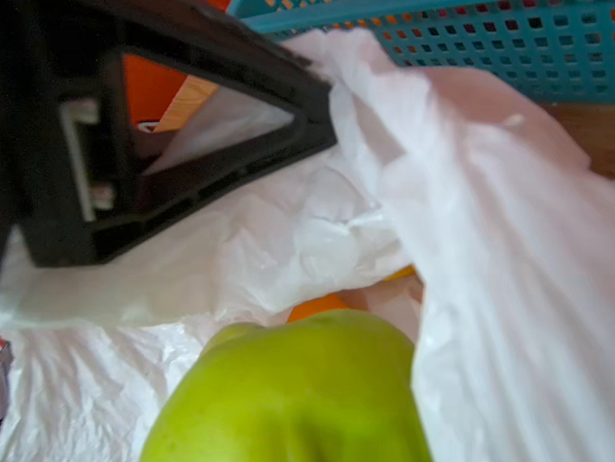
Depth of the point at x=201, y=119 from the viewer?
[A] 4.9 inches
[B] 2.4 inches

A

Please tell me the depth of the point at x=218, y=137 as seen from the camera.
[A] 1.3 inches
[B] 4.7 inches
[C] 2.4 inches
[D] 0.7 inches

B

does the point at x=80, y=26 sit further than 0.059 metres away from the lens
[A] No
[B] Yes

B

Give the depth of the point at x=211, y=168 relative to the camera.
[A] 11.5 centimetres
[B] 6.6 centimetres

A

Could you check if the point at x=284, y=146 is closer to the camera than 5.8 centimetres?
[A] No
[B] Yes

A

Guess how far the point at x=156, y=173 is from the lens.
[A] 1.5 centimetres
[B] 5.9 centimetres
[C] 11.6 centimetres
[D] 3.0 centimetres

C

